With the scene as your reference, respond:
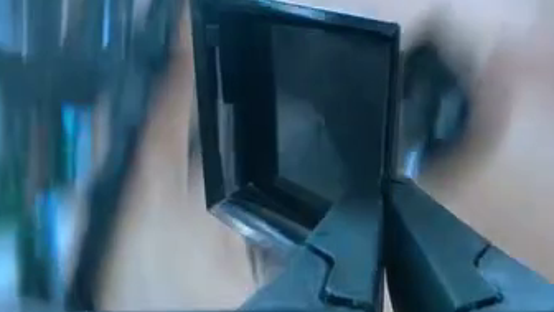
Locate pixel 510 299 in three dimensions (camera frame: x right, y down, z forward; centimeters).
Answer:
(2.6, 1.6, 5.9)

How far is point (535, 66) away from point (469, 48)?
5.1 cm

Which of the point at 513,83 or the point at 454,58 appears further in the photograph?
the point at 454,58

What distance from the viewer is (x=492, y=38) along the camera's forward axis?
333mm

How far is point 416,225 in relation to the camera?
80 mm

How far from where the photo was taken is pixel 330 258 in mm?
70

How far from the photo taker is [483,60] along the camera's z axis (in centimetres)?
33.7

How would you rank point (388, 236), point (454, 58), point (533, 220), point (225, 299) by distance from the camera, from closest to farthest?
point (388, 236) → point (533, 220) → point (454, 58) → point (225, 299)

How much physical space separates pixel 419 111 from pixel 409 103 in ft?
0.040

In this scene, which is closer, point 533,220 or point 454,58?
point 533,220

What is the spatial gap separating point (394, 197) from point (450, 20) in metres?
0.307

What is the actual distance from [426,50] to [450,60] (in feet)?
0.079

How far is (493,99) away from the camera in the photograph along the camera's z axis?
32.8 centimetres

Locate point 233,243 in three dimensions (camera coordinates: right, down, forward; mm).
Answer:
(-40, 83, 534)

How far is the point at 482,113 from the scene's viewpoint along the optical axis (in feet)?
1.093

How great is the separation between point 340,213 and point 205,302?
50.1 centimetres

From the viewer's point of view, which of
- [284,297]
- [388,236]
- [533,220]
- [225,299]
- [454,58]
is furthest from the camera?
[225,299]

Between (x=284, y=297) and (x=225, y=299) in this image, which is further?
(x=225, y=299)

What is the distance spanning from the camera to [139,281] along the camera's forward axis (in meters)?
0.679

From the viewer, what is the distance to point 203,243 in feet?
1.886

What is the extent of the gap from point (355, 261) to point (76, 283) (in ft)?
2.544

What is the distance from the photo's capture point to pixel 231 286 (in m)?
0.528

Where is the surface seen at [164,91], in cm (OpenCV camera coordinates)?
(-14.3, -8.4, 69.9)
